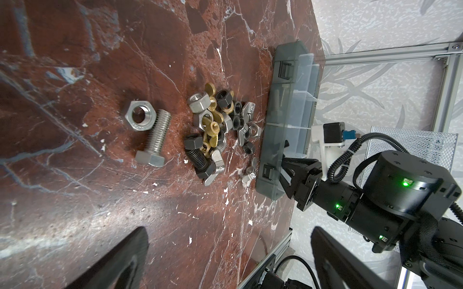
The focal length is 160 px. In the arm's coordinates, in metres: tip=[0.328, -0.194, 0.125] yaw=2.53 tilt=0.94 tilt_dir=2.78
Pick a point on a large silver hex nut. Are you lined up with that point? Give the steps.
Large silver hex nut: pixel (145, 125)
Spot straight below the gripper: (140, 179)
Gap right in the image: about 0.005 m
Gap up in the image: about 0.051 m
Image right, in the arm's axes = (cos(yaw), sin(yaw)) = (cos(2.53), sin(2.53)) = (-0.819, 0.574)
Image up, in the arm's axes = (-sin(yaw), cos(yaw)) = (-0.574, -0.819)
Move = gap right * image right + gap up * image up = 0.005 * (-0.819, 0.574) + 0.051 * (-0.574, -0.819) = (-0.033, -0.039) m
Target = tip + move = (0.328, -0.194) + (-0.033, -0.039) = (0.295, -0.233) m
Distance to move = sqrt((-0.033)^2 + (-0.039)^2) = 0.051 m
Lined up (within 0.02 m)? 0.051 >= 0.02, so no
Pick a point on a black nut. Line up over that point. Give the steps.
Black nut: pixel (193, 140)
Spot straight below the gripper: (140, 179)
Gap right in the image: about 0.051 m
Gap up in the image: about 0.031 m
Image right, in the arm's axes = (cos(yaw), sin(yaw)) = (cos(2.53), sin(2.53)) = (-0.819, 0.574)
Image up, in the arm's axes = (-sin(yaw), cos(yaw)) = (-0.574, -0.819)
Move = gap right * image right + gap up * image up = 0.051 * (-0.819, 0.574) + 0.031 * (-0.574, -0.819) = (-0.060, 0.004) m
Target = tip + move = (0.328, -0.194) + (-0.060, 0.004) = (0.268, -0.190) m
Distance to move = sqrt((-0.060)^2 + 0.004^2) = 0.060 m
Lined up already (within 0.02 m)? 0.060 >= 0.02, so no
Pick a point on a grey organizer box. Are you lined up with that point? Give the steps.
Grey organizer box: pixel (290, 81)
Spot straight below the gripper: (140, 179)
Gap right in the image: about 0.264 m
Gap up in the image: about 0.099 m
Image right, in the arm's axes = (cos(yaw), sin(yaw)) = (cos(2.53), sin(2.53)) = (-0.819, 0.574)
Image up, in the arm's axes = (-sin(yaw), cos(yaw)) = (-0.574, -0.819)
Move = gap right * image right + gap up * image up = 0.264 * (-0.819, 0.574) + 0.099 * (-0.574, -0.819) = (-0.273, 0.070) m
Target = tip + move = (0.328, -0.194) + (-0.273, 0.070) = (0.055, -0.124) m
Distance to move = sqrt((-0.273)^2 + 0.070^2) = 0.282 m
Lined up (within 0.02 m)? 0.282 >= 0.02, so no
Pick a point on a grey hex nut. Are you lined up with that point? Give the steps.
Grey hex nut: pixel (198, 101)
Spot straight below the gripper: (140, 179)
Gap right in the image: about 0.058 m
Gap up in the image: about 0.069 m
Image right, in the arm's axes = (cos(yaw), sin(yaw)) = (cos(2.53), sin(2.53)) = (-0.819, 0.574)
Image up, in the arm's axes = (-sin(yaw), cos(yaw)) = (-0.574, -0.819)
Move = gap right * image right + gap up * image up = 0.058 * (-0.819, 0.574) + 0.069 * (-0.574, -0.819) = (-0.087, -0.023) m
Target = tip + move = (0.328, -0.194) + (-0.087, -0.023) = (0.241, -0.217) m
Distance to move = sqrt((-0.087)^2 + (-0.023)^2) = 0.090 m
Lined up (within 0.02 m)? 0.090 >= 0.02, so no
